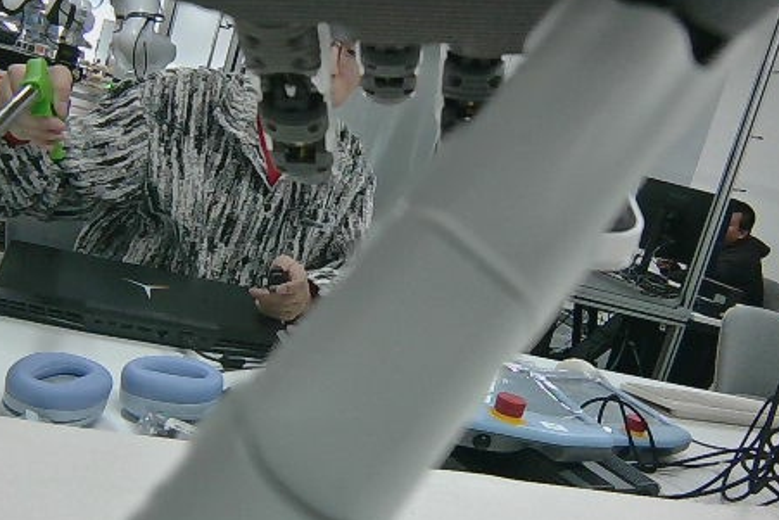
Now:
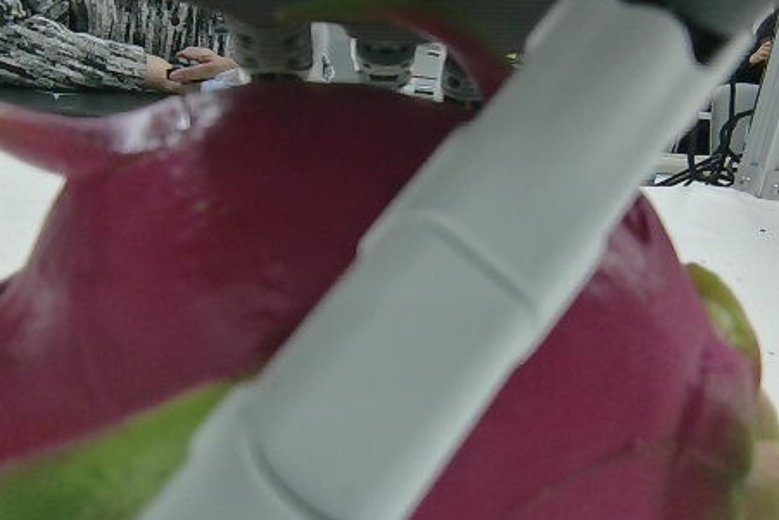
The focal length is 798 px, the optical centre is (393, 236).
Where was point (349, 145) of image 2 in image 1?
out of view
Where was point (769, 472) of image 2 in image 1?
out of view
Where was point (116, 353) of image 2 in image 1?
out of view
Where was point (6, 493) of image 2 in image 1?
out of view
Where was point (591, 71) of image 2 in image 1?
moved
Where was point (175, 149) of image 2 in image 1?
out of view
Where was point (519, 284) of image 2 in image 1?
moved
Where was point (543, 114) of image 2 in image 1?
moved
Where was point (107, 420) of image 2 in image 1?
out of view
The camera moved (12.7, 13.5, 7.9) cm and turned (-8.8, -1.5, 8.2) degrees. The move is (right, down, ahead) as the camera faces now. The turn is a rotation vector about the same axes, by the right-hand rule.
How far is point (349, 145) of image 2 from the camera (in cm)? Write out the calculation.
In image 1: out of view, so can't triangulate
Estimated depth ≈ 9.7 cm
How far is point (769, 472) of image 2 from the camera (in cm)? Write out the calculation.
In image 1: out of view, so can't triangulate
Estimated depth ≈ 11.1 cm
